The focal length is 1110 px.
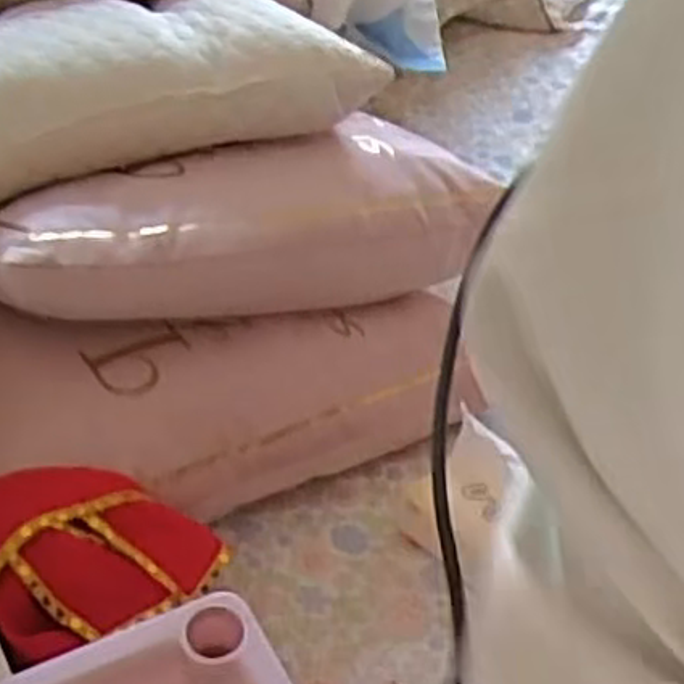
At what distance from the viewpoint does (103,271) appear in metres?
0.626

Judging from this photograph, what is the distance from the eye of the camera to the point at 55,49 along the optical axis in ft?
2.241

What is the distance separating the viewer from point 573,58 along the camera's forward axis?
1.227 metres

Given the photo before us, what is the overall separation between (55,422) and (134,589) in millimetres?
115

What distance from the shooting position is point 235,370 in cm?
72.3

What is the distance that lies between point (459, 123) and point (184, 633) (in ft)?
2.473

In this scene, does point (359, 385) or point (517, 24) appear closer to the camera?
point (359, 385)

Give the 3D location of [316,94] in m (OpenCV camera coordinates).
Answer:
(-0.017, -0.166, 0.742)

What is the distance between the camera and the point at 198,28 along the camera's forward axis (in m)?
0.726

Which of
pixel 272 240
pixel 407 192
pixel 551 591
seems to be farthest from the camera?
pixel 407 192

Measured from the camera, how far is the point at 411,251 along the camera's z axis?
77.3 cm

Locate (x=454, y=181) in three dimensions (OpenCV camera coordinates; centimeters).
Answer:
(7.9, -11.4, 78.6)

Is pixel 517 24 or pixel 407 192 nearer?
pixel 407 192

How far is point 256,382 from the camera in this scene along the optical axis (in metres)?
0.724

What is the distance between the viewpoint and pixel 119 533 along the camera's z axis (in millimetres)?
634

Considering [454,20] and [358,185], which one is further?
[454,20]

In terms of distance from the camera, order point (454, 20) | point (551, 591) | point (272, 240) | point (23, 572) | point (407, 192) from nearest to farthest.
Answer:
point (551, 591)
point (23, 572)
point (272, 240)
point (407, 192)
point (454, 20)

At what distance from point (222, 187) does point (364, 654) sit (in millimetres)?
308

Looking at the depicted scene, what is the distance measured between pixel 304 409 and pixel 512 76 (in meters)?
0.586

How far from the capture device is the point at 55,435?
666mm

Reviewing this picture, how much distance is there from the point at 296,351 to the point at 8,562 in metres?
0.239

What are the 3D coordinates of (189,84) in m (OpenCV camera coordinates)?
(-0.096, -0.162, 0.696)

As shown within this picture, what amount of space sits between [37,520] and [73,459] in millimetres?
54
